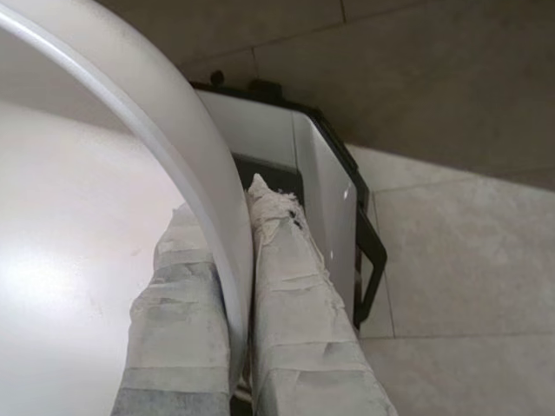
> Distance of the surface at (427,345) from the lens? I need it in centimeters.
Approximately 126cm.
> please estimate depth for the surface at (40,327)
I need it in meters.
Approximately 0.14m.
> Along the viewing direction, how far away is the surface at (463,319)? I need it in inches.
Approximately 48in.
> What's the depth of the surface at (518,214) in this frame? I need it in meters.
Approximately 1.13m.
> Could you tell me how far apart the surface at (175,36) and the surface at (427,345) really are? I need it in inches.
Approximately 34in.
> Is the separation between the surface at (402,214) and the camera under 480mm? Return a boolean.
False
